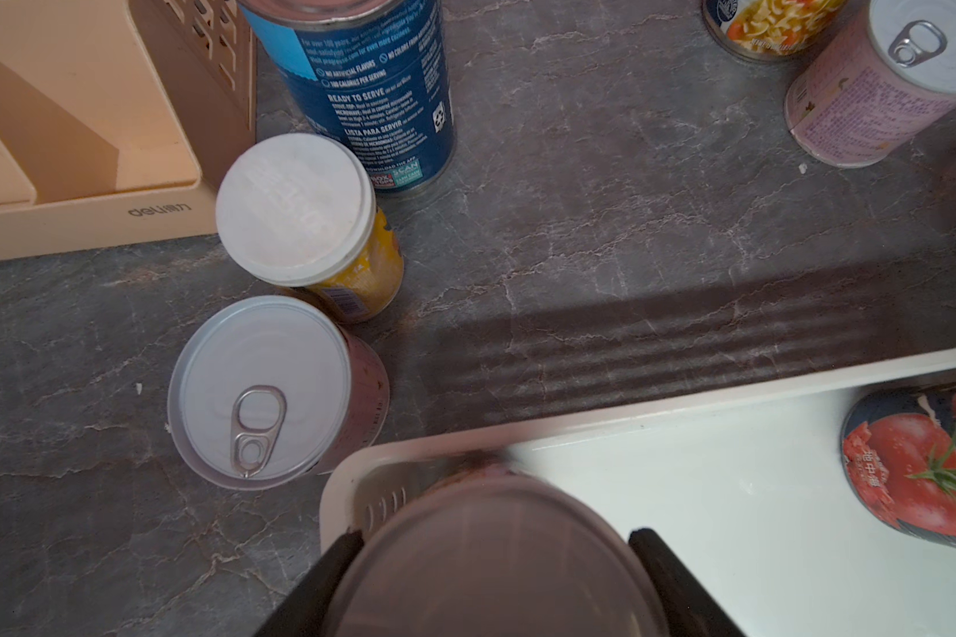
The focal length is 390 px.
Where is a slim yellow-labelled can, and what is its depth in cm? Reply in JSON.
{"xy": [302, 224], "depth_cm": 16.3}
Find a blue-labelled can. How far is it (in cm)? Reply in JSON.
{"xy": [356, 49], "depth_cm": 15.4}
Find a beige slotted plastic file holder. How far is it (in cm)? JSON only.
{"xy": [103, 83], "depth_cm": 20.1}
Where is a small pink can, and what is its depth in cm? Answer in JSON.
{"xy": [926, 47], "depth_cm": 20.3}
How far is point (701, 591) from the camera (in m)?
0.074
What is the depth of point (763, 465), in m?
0.211
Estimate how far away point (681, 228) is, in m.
0.245
